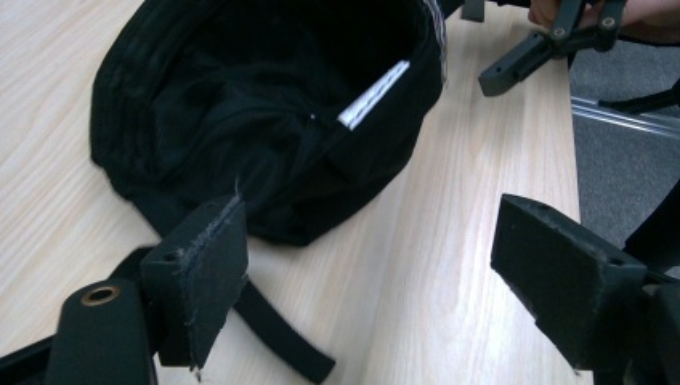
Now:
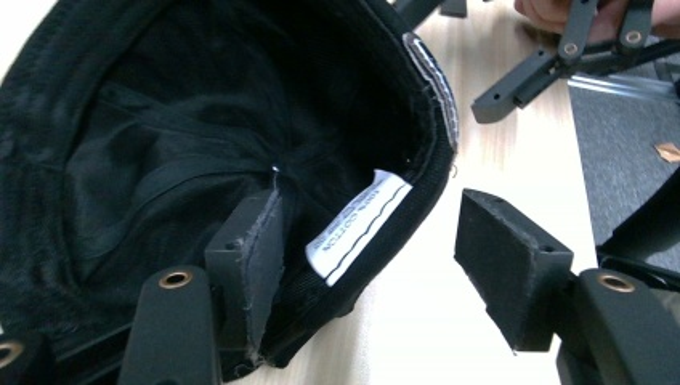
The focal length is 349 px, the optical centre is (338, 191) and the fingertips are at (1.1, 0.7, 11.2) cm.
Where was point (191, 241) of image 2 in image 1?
[240, 159]
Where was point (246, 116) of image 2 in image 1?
[292, 80]
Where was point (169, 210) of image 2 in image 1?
[228, 132]
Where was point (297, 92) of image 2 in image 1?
[335, 59]
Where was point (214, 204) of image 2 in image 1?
[261, 132]
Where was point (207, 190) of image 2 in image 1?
[259, 119]
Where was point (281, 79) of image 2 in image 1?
[323, 49]
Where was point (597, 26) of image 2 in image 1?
[585, 19]
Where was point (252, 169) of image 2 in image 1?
[295, 110]
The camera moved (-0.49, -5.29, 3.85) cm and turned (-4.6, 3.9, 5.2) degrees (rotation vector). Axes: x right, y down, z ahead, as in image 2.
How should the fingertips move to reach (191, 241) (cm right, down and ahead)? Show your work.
Same point in image 1: (240, 159)
Lens distortion: small
With the camera's turn undone = (240, 159) rotated by (4.6, -3.9, -5.2) degrees = (209, 140)
Shift in y = 140 - 241 = -101 px
Pixels from centre = 140 - 191 = -51 px
Depth = (focal length * move down - pixels from centre * move ahead) / shift = (349 * (-5.29) - (-51) * 3.85) / (-101) = (-1846.21 - (-196.35)) / (-101) = -1649.86 / (-101) = 16.3 cm
Right of the camera = (x - centre x) * depth / focal length = (191 - 338) * 16.3 / 349 = -6.9 cm
Down from the camera = (y - centre y) * depth / focal length = (241 - 191) * 16.3 / 349 = 2.3 cm
From the fingertips = (right, down, depth) - fingertips = (-6.9, 2.3, 16.3) - (1.1, 0.7, 11.2) = (-8.0, 1.6, 5.1) cm
Between the fingers? no
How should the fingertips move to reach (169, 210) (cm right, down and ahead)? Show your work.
Same point in image 1: (228, 132)
Lens distortion: small
With the camera's turn undone = (228, 132) rotated by (4.6, -3.9, -5.2) degrees = (193, 113)
Shift in y = 113 - 210 = -97 px
Pixels from centre = 113 - 191 = -78 px
Depth = (focal length * move down - pixels from centre * move ahead) / shift = (349 * (-5.29) - (-78) * 3.85) / (-97) = (-1846.21 - (-300.3)) / (-97) = -1545.91 / (-97) = 15.9 cm
Right of the camera = (x - centre x) * depth / focal length = (169 - 338) * 15.9 / 349 = -7.7 cm
Down from the camera = (y - centre y) * depth / focal length = (210 - 191) * 15.9 / 349 = 0.9 cm
From the fingertips = (right, down, depth) - fingertips = (-7.7, 0.9, 15.9) - (1.1, 0.7, 11.2) = (-8.8, 0.2, 4.7) cm
Between the fingers? no
